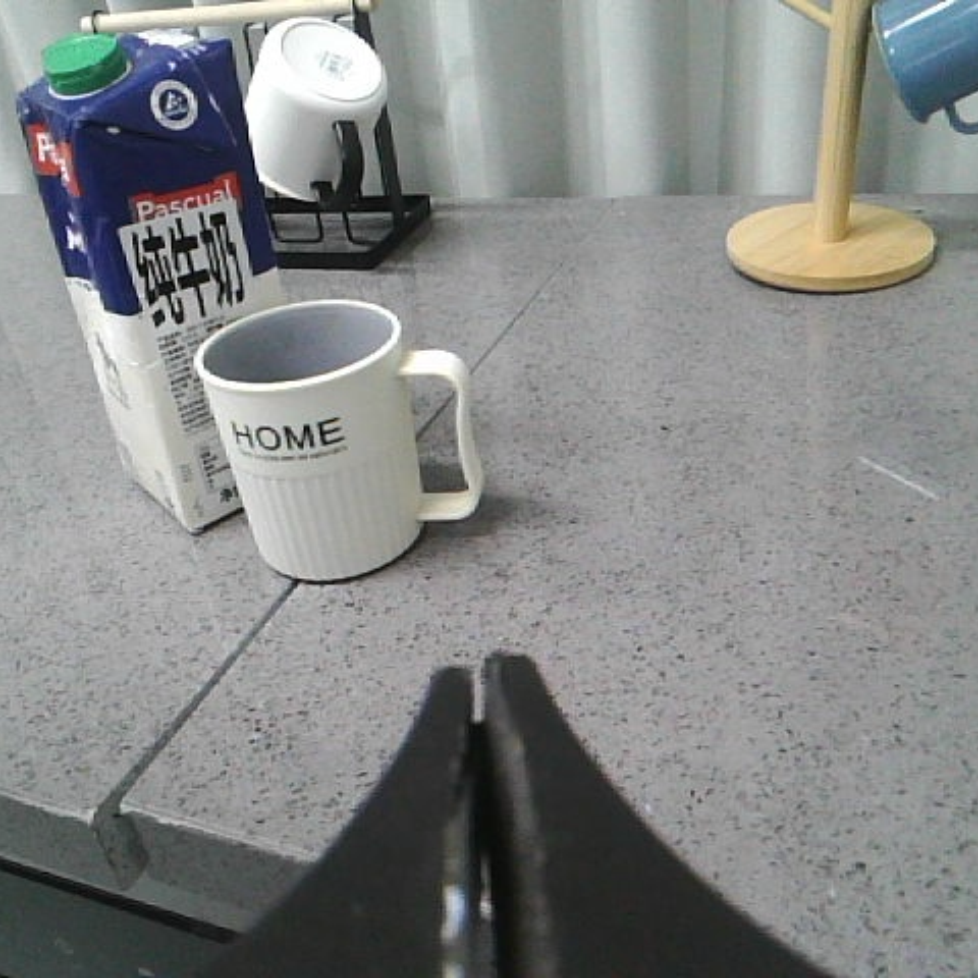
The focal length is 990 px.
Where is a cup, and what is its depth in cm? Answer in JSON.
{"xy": [306, 408], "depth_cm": 35.3}
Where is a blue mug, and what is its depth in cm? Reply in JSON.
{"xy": [944, 49], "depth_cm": 47.8}
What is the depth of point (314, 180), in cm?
71.4
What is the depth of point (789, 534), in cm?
39.4
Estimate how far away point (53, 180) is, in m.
0.406
